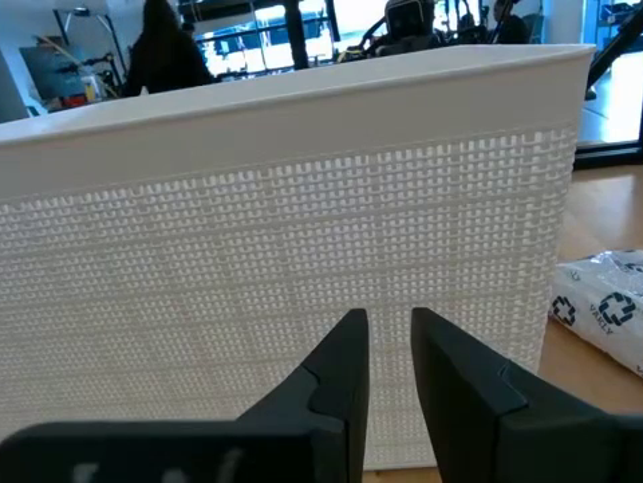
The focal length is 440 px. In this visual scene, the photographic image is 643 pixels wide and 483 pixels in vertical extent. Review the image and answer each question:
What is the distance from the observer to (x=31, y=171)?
184mm

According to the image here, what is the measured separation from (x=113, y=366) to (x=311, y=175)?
0.159m

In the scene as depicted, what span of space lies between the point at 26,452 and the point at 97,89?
4.720m

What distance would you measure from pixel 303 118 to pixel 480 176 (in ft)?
0.240

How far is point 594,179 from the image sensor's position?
672 millimetres

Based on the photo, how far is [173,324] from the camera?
221 millimetres

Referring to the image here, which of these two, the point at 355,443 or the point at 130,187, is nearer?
the point at 355,443

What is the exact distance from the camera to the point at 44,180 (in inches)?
7.31

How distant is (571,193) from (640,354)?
41.8 cm

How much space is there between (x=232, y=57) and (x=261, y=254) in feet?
16.891

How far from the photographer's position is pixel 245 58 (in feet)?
15.864

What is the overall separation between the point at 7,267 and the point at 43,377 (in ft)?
0.248

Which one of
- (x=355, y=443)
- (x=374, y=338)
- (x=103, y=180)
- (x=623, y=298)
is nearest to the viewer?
(x=355, y=443)

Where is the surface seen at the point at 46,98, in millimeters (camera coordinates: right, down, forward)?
(-2679, -1392, 4358)

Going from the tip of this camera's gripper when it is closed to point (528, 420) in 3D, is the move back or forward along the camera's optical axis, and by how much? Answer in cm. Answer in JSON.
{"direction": "back", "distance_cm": 5.4}

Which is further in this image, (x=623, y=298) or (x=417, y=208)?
(x=623, y=298)

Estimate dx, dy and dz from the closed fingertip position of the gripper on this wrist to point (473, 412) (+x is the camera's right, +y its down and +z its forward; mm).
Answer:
(7, 6, -43)

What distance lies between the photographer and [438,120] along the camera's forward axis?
0.161 meters

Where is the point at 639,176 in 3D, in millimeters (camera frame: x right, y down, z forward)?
(499, -102, 648)

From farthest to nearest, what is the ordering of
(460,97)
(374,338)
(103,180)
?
1. (374,338)
2. (103,180)
3. (460,97)

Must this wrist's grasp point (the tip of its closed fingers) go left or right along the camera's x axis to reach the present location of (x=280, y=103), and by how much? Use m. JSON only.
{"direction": "left", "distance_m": 0.031}

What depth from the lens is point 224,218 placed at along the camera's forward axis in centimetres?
18.8

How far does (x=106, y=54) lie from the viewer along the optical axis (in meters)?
4.538

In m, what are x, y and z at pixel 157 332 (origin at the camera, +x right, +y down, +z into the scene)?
(-0.083, 0.046, 0.225)

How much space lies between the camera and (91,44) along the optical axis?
451.9 cm

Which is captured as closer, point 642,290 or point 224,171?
point 224,171

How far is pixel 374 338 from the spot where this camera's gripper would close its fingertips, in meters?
0.112
